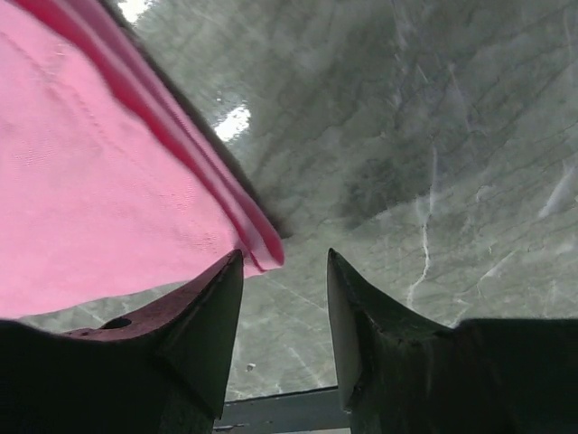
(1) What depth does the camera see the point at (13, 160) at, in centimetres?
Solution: 14.0 cm
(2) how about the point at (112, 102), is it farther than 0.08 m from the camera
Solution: Yes
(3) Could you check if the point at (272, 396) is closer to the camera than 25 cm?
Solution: No
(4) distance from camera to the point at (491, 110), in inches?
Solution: 4.2 in
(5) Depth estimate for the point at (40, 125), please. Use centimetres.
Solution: 12.5 cm
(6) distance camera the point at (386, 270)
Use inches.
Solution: 6.9 in
